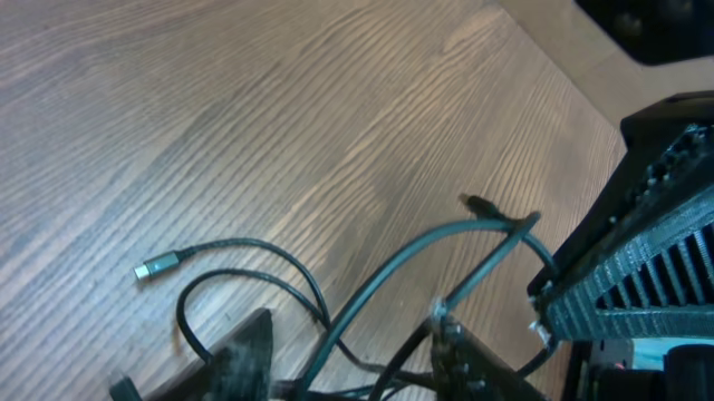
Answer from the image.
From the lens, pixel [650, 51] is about 5 inches away.
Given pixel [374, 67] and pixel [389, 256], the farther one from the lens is pixel [374, 67].
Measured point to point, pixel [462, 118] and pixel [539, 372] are 13 inches apart.
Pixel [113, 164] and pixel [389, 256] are 10 inches apart.
